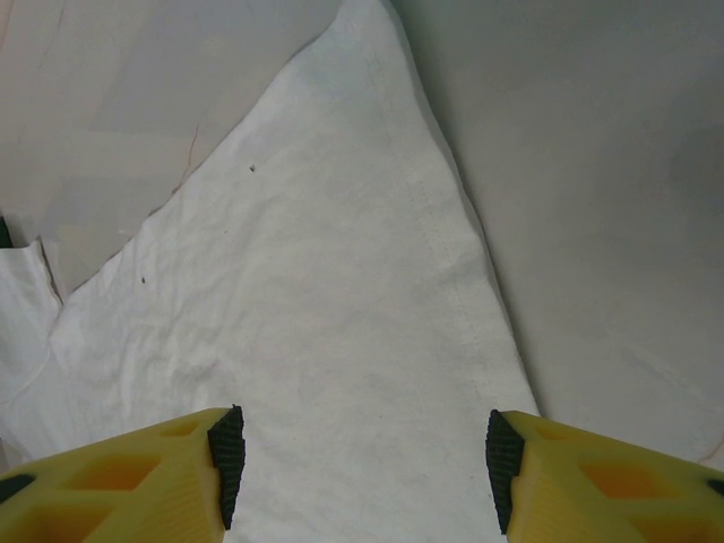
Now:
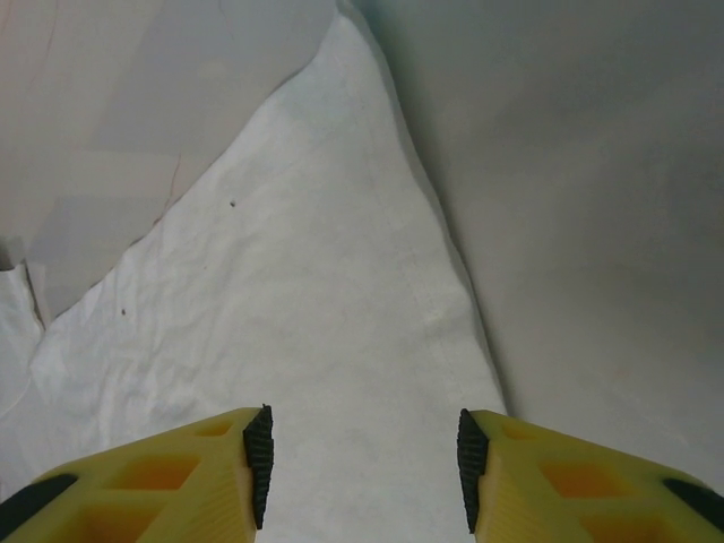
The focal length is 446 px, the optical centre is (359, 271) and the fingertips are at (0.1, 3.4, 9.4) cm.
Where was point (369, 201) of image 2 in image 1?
[386, 158]
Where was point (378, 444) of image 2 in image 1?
[395, 386]
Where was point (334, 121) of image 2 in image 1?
[352, 84]
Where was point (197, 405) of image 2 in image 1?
[219, 365]
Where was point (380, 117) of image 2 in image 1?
[397, 78]
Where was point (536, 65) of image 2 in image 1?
[545, 24]
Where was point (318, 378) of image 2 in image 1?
[337, 329]
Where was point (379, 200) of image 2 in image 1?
[396, 157]
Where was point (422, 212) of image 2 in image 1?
[437, 165]
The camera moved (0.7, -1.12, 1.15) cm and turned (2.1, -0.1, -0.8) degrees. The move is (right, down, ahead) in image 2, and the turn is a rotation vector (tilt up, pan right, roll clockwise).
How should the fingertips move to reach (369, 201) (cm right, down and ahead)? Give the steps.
Same point in image 1: (386, 158)
Lens distortion: small
Without the rotation = (386, 158) rotated by (-2.1, 0.1, 0.8) degrees = (388, 176)
Disparity in y = 176 - 201 = -25 px
Pixels from centre = 176 - 271 = -95 px
Depth = (focal length · move down - pixels from centre · move ahead) / disparity = (446 · (-1.12) - (-95) · 1.15) / (-25) = (-499.52 - (-109.25)) / (-25) = -390.27 / (-25) = 15.6 cm
Right of the camera = (x - centre x) · depth / focal length = (369 - 359) · 15.6 / 446 = 0.3 cm
Down from the camera = (y - centre y) · depth / focal length = (201 - 271) · 15.6 / 446 = -2.4 cm
Offset = (right, down, depth) - fingertips = (0.3, -2.4, 15.6) - (0.1, 3.4, 9.4) = (0.2, -5.8, 6.2) cm
Would closing now pinch that exact spot? no
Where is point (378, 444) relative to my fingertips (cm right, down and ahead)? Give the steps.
Same point in image 1: (395, 386)
Lens distortion: small
Without the rotation = (395, 386) rotated by (-2.1, 0.1, 0.8) degrees = (394, 404)
Disparity in y = 404 - 444 = -40 px
Pixels from centre = 404 - 271 = 133 px
Depth = (focal length · move down - pixels from centre · move ahead) / disparity = (446 · (-1.12) - 133 · 1.15) / (-40) = (-499.52 - 152.95) / (-40) = -652.47 / (-40) = 16.3 cm
Right of the camera = (x - centre x) · depth / focal length = (378 - 359) · 16.3 / 446 = 0.7 cm
Down from the camera = (y - centre y) · depth / focal length = (444 - 271) · 16.3 / 446 = 6.3 cm
Offset = (right, down, depth) - fingertips = (0.7, 6.3, 16.3) - (0.1, 3.4, 9.4) = (0.6, 2.9, 6.9) cm
Would closing now pinch that exact spot? no
